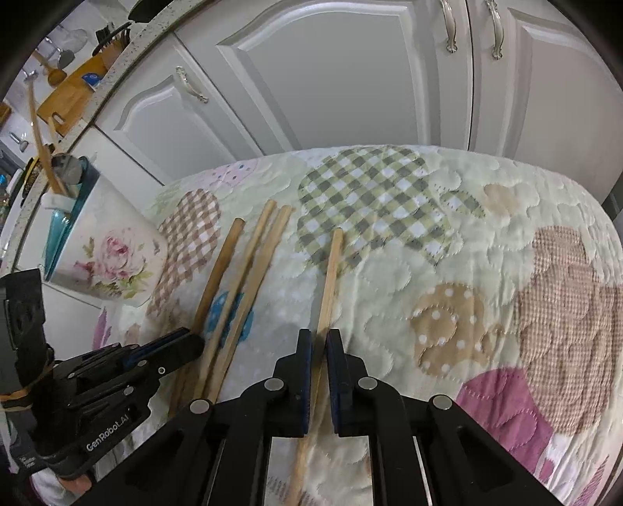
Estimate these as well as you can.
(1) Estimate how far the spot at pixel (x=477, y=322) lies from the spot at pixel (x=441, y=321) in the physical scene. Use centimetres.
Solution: Straight-line distance, the spot at pixel (x=441, y=321) to the spot at pixel (x=477, y=322): 2.1 centimetres.
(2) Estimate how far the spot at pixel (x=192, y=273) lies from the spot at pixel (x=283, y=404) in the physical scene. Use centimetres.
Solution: Straight-line distance, the spot at pixel (x=283, y=404) to the spot at pixel (x=192, y=273): 15.3 centimetres.
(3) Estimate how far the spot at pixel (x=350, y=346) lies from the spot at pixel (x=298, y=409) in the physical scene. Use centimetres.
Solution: Straight-line distance, the spot at pixel (x=298, y=409) to the spot at pixel (x=350, y=346): 5.7 centimetres.
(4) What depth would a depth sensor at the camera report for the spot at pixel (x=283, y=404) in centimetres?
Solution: From the viewpoint of this photo, the spot at pixel (x=283, y=404) is 7.4 centimetres away.
